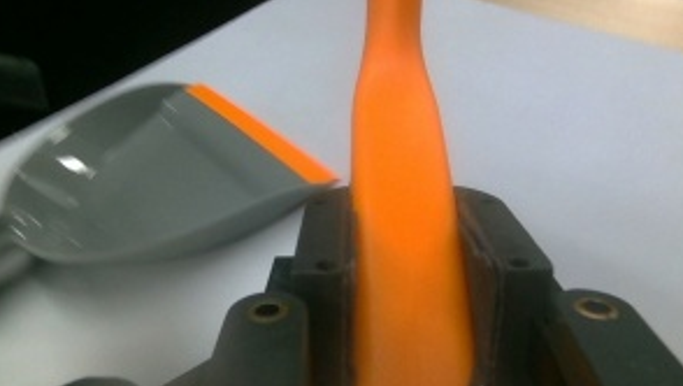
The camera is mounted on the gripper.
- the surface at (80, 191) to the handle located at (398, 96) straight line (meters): 0.281
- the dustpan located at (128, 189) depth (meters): 0.320
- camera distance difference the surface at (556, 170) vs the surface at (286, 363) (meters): 0.186
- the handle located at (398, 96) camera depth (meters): 0.101
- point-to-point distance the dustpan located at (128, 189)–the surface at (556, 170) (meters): 0.251
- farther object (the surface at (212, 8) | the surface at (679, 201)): surface at (212, 8)
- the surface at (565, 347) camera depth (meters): 0.064
